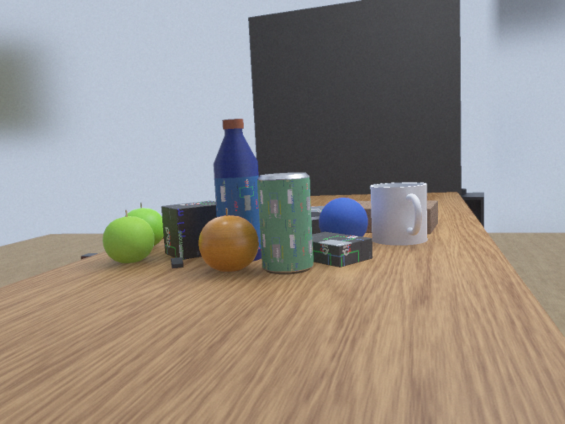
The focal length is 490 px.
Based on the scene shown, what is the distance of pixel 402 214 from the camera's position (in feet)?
2.426

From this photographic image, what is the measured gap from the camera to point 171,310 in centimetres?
48.2

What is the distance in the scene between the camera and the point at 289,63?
1.553 metres

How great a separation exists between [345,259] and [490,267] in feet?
0.561

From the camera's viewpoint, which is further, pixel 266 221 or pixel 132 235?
pixel 132 235

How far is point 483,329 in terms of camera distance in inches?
15.79

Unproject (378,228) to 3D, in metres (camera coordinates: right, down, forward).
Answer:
(0.148, 0.025, 0.762)

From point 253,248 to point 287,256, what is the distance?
4.8 cm

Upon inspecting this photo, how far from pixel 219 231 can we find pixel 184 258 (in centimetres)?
14.2

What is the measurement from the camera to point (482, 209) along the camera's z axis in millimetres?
2116

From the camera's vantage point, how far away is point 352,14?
58.41 inches

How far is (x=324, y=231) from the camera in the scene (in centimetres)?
74.3

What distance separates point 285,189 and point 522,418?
1.200 feet

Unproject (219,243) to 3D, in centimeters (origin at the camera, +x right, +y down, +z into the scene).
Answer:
(-7.8, 3.9, 59.6)

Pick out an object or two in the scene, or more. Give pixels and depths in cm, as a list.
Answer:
- mug [398,214]: 74.0 cm
- bottle [237,177]: 66.3 cm
- can [285,223]: 59.1 cm
- box [340,249]: 62.4 cm

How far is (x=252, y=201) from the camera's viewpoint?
67.7cm

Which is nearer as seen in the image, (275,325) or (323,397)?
(323,397)
